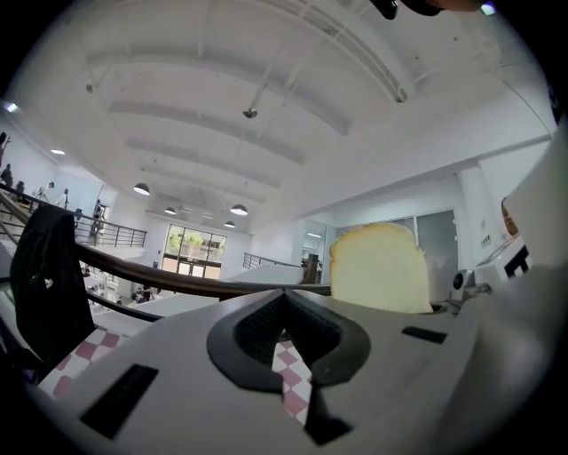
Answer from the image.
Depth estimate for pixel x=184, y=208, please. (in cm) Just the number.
558.9
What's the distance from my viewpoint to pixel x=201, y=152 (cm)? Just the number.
334.2
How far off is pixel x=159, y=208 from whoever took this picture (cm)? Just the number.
531.3
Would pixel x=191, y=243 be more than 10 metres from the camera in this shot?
no
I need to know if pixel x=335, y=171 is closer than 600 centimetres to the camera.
yes
